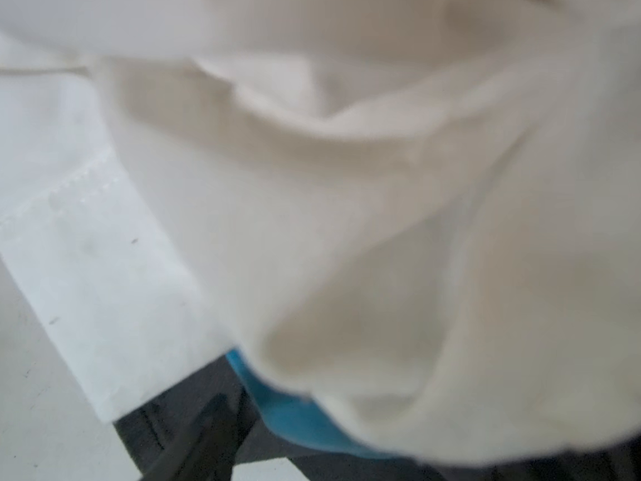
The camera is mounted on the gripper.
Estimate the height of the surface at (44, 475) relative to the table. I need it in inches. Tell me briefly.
Its height is 0.0 inches.
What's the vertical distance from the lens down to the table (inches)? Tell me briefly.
The camera is at 8.7 inches.
